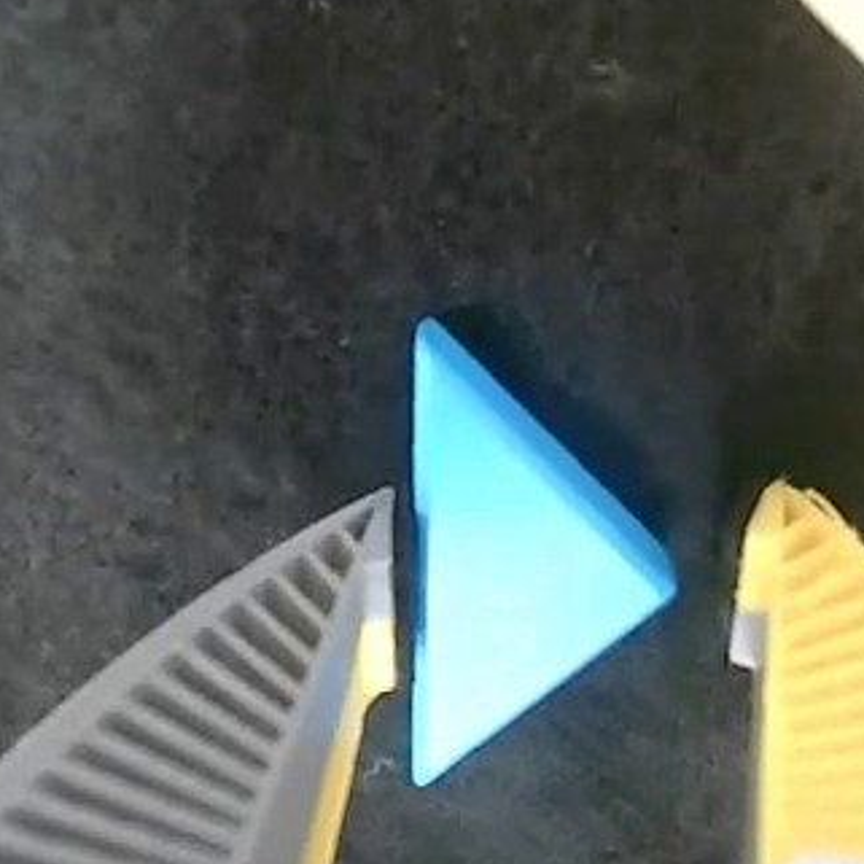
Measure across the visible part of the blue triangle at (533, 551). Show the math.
Actual size ≈ 2.5 cm
Edge pixels: (407, 551), (668, 551)
Size in pixels = 668 − 407 = 261 px
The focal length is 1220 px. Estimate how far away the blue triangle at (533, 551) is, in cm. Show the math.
Depth = focal length × actual size / size in pixels = 1220 × 2.5 / 261 = 11.7 cm
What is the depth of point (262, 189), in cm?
10.5
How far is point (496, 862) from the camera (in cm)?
13.4
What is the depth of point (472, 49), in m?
0.099
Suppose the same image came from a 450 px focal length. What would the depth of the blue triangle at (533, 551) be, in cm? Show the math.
Depth = focal length × actual size / size in pixels = 450 × 2.5 / 261 = 4.3 cm
